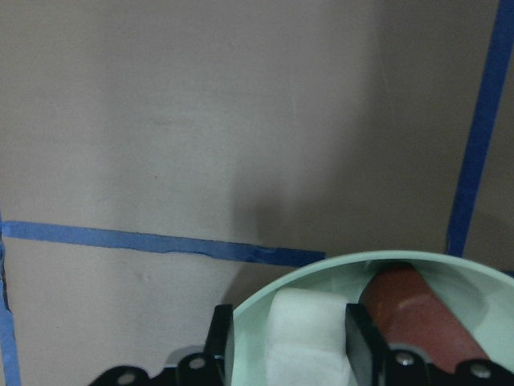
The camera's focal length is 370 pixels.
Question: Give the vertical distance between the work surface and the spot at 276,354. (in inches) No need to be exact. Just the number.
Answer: 2

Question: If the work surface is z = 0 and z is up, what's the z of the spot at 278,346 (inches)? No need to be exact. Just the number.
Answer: 2

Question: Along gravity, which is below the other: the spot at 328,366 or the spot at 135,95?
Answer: spot at 135,95

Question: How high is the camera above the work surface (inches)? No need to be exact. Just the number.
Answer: 7

